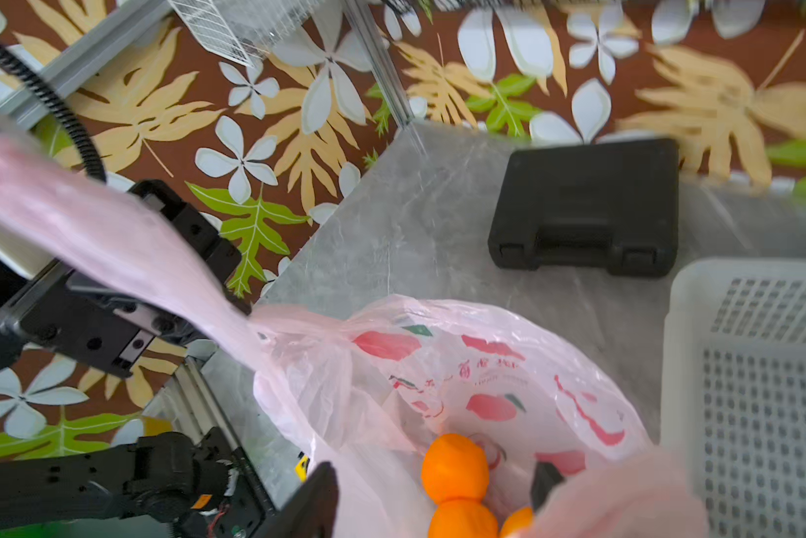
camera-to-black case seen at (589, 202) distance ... 449 mm
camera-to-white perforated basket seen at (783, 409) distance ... 326 mm
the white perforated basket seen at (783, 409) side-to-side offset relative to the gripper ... 345 mm right
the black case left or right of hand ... right
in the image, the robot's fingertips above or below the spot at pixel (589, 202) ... below
